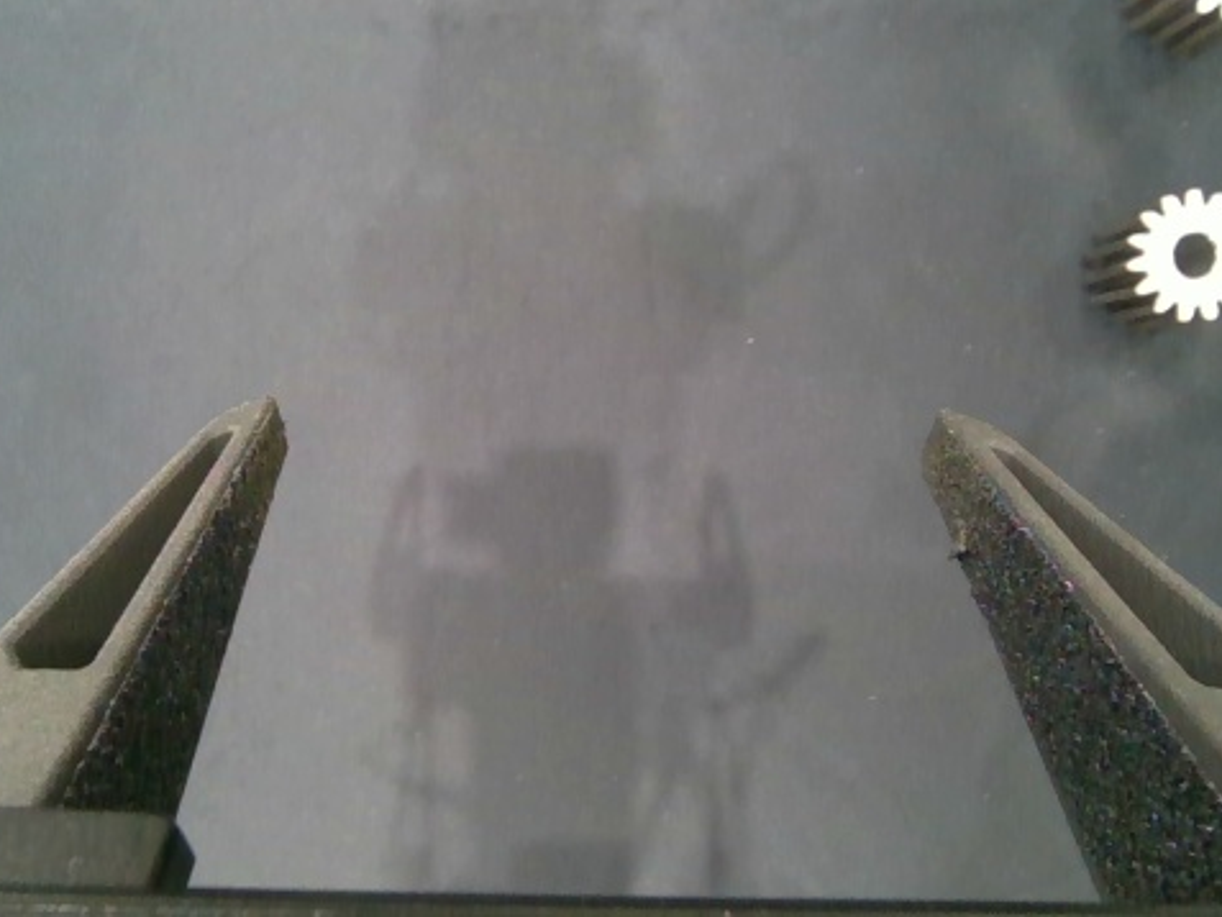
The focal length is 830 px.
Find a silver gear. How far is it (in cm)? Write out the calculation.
Location: (1169, 265)
Edge pixels: (1169, 194), (1178, 320)
Span in pixels = sqrt((1178 - 1169)**2 + (320 - 194)**2) = 126 px
Actual span ~ 4.0 cm
Distance from the camera = focal length * actual span / span in pixels = 830 * 4.0 / 126 = 26.3 cm
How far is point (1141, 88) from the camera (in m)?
0.286
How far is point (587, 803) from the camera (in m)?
0.298
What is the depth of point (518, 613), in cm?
29.7
